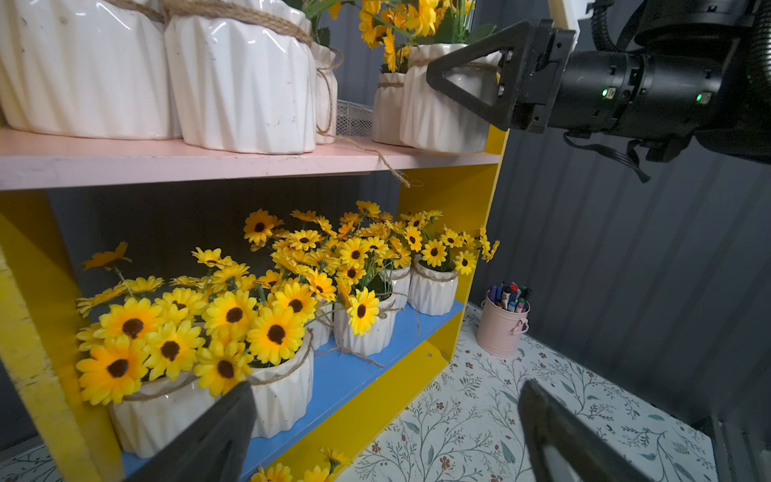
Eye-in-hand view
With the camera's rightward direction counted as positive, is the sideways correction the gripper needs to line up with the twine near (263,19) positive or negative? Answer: Negative.
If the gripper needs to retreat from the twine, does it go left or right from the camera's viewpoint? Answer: Right.
